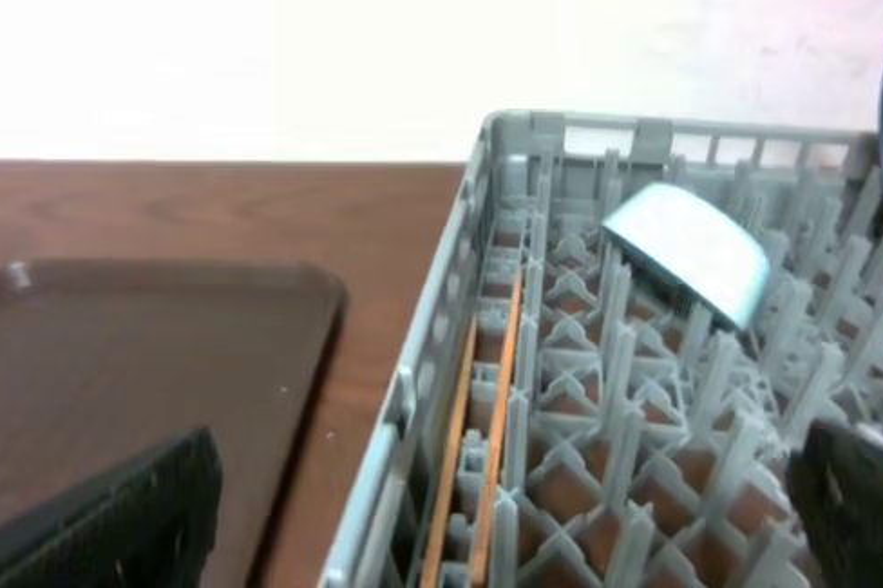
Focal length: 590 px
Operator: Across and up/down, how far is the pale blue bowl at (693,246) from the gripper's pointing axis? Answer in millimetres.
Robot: Right 114 millimetres, down 65 millimetres.
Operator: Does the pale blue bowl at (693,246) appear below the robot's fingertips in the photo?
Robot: No.
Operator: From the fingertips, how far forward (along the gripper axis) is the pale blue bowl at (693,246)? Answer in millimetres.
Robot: 247 millimetres.
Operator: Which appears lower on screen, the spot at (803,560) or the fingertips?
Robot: The spot at (803,560).
